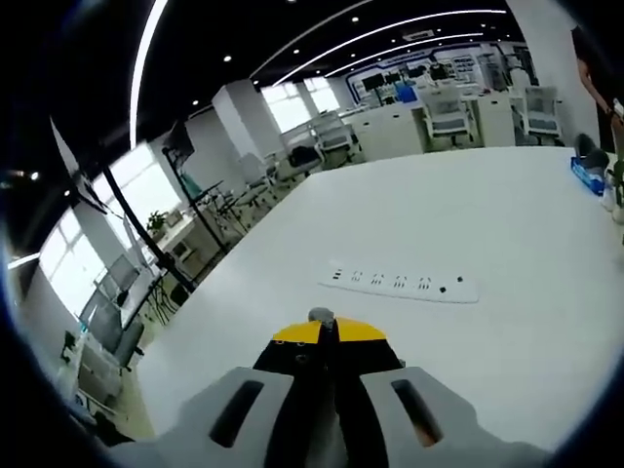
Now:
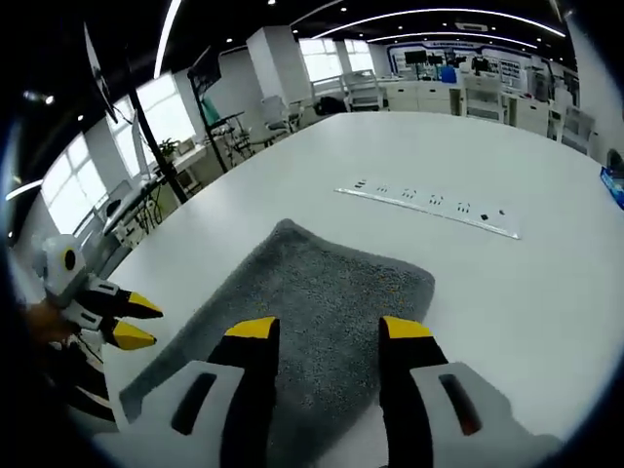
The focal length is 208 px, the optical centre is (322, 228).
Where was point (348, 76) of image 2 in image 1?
[314, 120]
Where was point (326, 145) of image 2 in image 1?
[304, 226]
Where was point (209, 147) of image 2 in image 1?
[196, 219]
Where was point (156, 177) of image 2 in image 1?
[158, 272]
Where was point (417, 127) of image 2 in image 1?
[384, 184]
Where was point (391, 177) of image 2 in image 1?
[362, 262]
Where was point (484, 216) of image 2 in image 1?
[442, 289]
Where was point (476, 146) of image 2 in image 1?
[440, 196]
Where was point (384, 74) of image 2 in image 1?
[348, 106]
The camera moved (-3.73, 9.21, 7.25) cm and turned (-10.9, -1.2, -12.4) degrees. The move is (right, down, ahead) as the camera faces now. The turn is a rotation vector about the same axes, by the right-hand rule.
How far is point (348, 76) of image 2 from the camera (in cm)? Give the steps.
In image 1: (314, 120)
Lens distortion: too large to triangulate
Depth ≈ 215.5 cm
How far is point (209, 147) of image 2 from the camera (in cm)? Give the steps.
In image 1: (196, 219)
Lens distortion: too large to triangulate
Depth ≈ 175.8 cm
